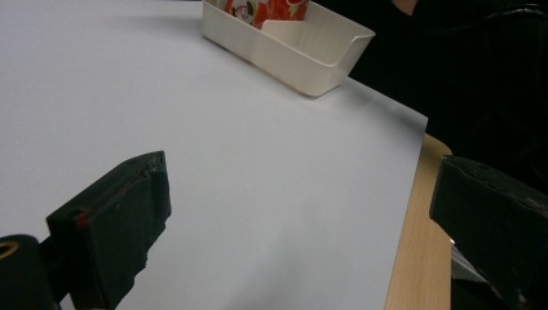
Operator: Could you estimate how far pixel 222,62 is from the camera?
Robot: 380 mm
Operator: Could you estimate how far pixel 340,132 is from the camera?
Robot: 339 mm
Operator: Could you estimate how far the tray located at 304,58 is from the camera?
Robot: 350 mm
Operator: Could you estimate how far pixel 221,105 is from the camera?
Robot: 295 mm
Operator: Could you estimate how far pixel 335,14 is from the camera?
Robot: 432 mm
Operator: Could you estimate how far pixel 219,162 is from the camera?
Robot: 228 mm
